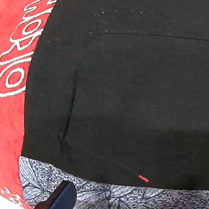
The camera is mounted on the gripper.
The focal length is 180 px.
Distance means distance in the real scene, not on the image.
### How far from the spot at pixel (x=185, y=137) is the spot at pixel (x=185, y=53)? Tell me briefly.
Around 2.8 inches.

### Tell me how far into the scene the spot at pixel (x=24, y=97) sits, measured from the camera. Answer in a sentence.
It's roughly 8.1 inches from the lens.

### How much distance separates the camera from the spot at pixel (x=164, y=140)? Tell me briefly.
Estimated at 5.1 inches.

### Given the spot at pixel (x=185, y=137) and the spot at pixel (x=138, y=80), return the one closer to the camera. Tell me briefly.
Going with the spot at pixel (x=185, y=137).

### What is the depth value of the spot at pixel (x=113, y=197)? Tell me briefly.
About 5.3 inches from the camera.

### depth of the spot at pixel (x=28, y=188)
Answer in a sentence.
The spot at pixel (x=28, y=188) sits about 6.5 inches away.

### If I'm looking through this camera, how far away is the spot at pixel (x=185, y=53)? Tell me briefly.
5.6 inches.

